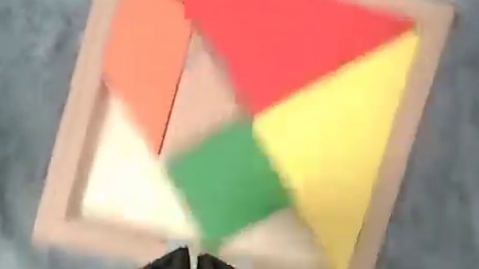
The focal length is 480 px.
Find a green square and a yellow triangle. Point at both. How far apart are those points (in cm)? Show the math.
Green square: pixel (226, 180), depth ≈ 17.3 cm
Yellow triangle: pixel (322, 138), depth ≈ 17.5 cm
Offset across the image ≈ 3.8 cm
Depth offset = 17.5 - 17.3 = 0.2 cm
Total distance = √(offset across the image² + depth offset²) = √(3.8² + 0.2²) = 3.8 cm
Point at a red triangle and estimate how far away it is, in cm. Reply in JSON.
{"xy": [280, 35], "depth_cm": 17.2}
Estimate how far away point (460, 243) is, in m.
0.19
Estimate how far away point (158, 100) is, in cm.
17.4
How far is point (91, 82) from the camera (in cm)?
17.2
